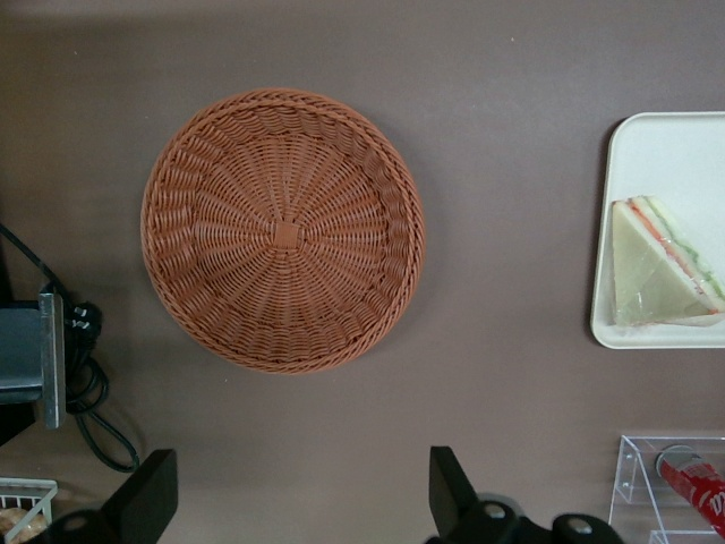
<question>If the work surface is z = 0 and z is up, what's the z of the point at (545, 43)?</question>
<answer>0.0 inches</answer>
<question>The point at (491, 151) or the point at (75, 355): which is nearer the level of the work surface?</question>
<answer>The point at (491, 151)</answer>
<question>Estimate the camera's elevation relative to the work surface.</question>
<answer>19.8 inches</answer>
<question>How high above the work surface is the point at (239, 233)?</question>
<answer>0.6 inches</answer>
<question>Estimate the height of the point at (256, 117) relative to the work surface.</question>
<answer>1.5 inches</answer>
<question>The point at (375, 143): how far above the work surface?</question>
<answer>2.3 inches</answer>
